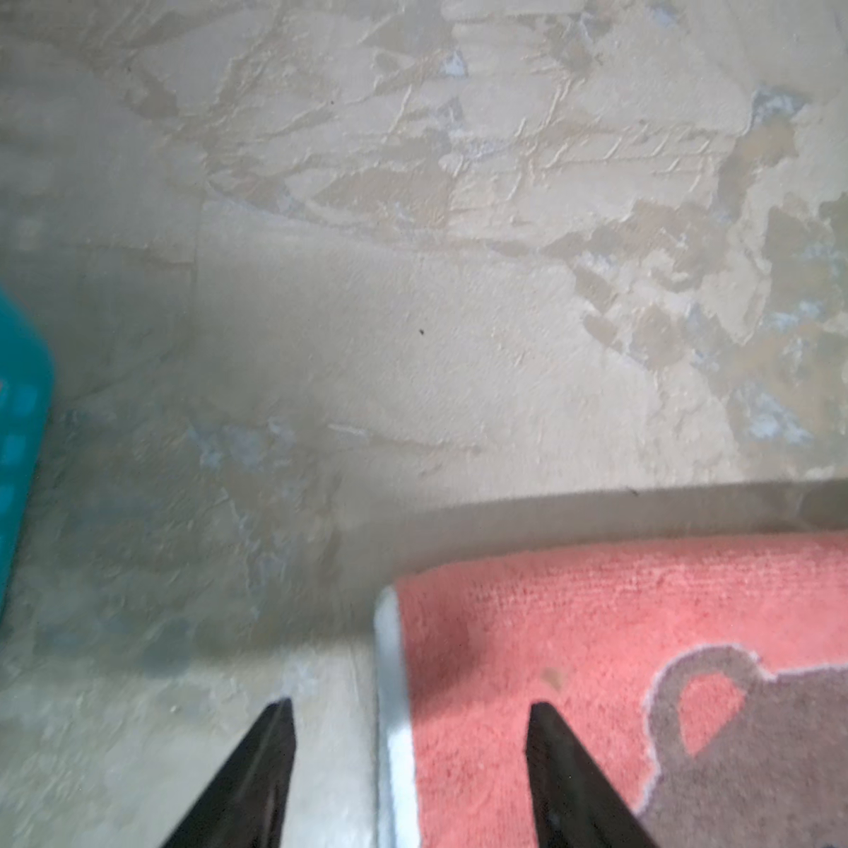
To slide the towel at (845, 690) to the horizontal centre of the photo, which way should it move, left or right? left
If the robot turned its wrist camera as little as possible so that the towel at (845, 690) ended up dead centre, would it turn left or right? right
